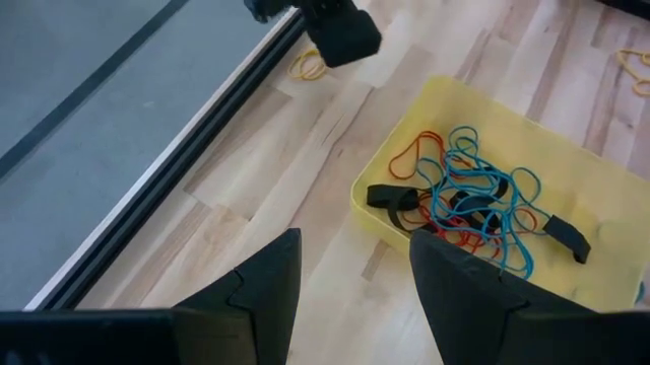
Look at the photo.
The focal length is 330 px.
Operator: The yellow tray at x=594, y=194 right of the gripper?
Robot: Yes.
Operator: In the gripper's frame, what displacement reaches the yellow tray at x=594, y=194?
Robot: Right 11.7 in, then down 3.2 in, then forward 10.1 in.
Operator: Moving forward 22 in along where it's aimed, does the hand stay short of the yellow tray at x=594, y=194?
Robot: No.
